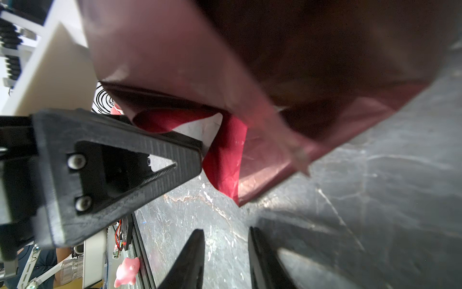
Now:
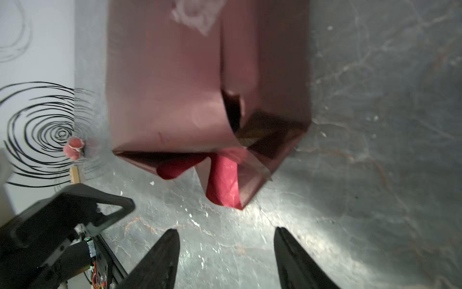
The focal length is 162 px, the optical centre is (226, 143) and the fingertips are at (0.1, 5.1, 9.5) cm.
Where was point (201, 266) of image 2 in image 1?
[208, 257]
